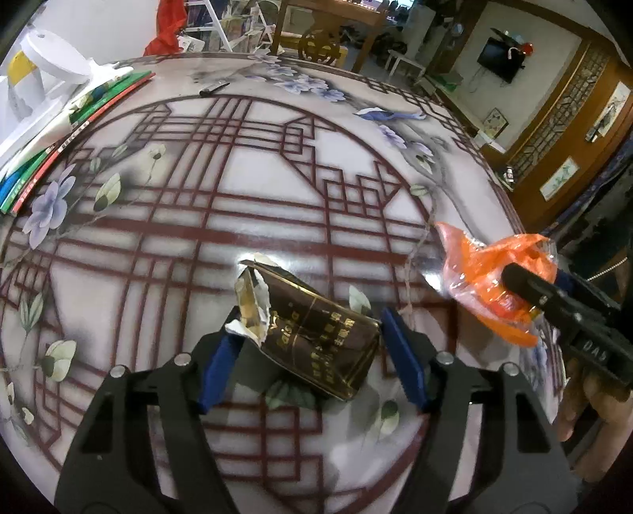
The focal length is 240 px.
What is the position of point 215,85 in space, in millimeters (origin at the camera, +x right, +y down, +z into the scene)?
(-132, -217, 253)

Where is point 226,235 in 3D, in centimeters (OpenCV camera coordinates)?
(-5.8, -0.9, 15.3)

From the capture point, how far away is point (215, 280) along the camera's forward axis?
135mm

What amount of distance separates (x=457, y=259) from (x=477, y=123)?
2.85 meters

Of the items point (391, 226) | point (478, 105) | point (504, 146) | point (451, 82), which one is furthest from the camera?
point (451, 82)

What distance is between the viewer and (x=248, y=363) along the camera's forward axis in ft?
0.38

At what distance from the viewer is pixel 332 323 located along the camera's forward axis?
0.354 ft

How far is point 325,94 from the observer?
0.31 m

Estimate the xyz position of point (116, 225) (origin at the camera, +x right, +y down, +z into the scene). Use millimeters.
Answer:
(-142, -16, 132)

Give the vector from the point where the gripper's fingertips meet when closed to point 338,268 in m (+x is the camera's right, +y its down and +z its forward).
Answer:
(0.016, -0.021, 0.031)

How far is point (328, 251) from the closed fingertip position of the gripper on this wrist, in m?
0.05

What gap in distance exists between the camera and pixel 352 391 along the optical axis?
101 mm

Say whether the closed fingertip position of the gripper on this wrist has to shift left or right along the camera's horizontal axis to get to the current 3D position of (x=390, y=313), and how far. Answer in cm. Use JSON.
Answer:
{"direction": "right", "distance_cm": 3.6}

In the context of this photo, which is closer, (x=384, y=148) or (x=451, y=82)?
(x=384, y=148)

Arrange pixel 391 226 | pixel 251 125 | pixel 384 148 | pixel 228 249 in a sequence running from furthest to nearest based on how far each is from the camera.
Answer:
pixel 384 148, pixel 251 125, pixel 391 226, pixel 228 249

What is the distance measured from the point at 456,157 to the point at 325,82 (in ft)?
0.81

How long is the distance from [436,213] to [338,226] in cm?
11.7

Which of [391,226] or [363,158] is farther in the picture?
[363,158]

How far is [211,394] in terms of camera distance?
6.7 centimetres

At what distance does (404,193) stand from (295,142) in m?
0.12

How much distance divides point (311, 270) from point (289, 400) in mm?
81

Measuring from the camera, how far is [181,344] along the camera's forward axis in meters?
0.11

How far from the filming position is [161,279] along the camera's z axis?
12.6 centimetres

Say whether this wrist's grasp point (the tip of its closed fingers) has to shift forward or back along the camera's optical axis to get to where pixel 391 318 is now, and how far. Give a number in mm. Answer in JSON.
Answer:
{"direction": "back", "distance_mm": 25}

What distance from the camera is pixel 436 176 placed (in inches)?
10.37

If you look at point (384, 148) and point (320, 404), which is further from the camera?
point (384, 148)

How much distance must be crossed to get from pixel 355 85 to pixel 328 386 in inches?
17.84
